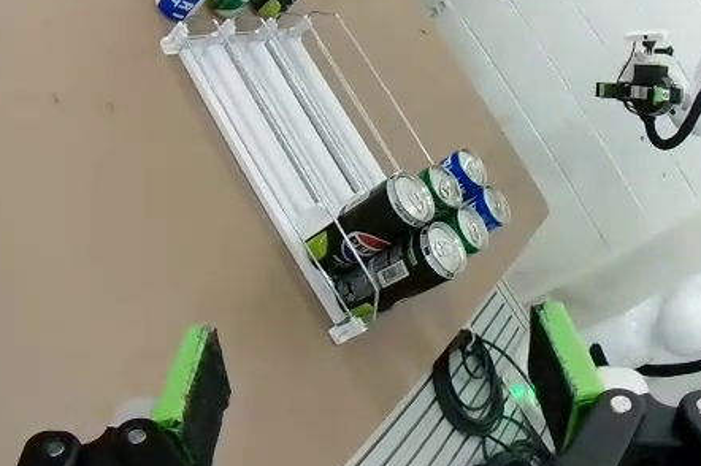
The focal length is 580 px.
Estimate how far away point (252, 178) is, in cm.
58.9
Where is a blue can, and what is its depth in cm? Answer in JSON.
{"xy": [487, 202], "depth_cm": 65.3}
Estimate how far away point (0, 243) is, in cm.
36.2
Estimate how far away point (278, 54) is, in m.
0.73
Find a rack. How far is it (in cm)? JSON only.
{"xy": [294, 138], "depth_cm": 67.1}
